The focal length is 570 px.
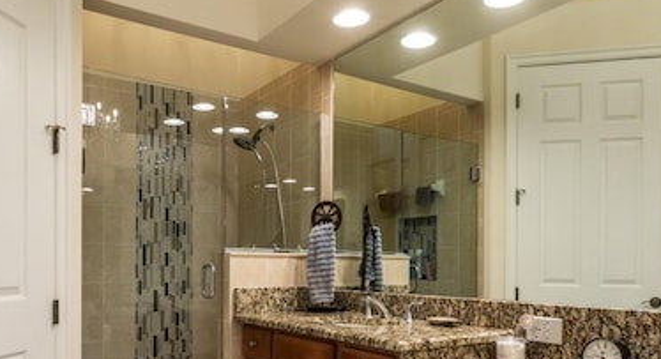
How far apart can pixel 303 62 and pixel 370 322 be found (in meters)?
1.57

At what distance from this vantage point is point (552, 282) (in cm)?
207

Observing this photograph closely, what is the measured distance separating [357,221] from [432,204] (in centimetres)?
50

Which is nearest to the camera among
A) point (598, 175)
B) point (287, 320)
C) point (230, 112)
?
point (598, 175)

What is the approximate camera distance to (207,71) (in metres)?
3.89

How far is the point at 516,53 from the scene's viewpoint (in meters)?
2.25

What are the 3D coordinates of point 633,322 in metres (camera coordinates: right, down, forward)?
(0.91, 0.43, 1.81)

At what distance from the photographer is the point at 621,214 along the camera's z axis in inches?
75.8

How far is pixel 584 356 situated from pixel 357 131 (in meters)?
1.61

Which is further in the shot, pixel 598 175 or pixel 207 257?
pixel 207 257

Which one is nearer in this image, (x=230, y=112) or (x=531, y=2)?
(x=531, y=2)

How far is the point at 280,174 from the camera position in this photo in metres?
3.26

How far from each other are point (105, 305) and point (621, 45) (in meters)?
2.50

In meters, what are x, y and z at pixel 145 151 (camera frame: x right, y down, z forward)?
(-0.93, -0.14, 2.83)

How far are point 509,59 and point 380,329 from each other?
3.76 ft

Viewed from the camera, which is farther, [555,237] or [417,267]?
[417,267]

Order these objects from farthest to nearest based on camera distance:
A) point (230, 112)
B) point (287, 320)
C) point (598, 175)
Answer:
point (230, 112) > point (287, 320) > point (598, 175)

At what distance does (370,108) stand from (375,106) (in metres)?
0.04

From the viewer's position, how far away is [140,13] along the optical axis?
8.30 ft

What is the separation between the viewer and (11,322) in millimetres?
1760

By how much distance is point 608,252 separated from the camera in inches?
76.1

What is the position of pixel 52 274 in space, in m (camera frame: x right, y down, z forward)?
(-0.97, 0.33, 1.92)

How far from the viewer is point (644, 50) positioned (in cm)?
189
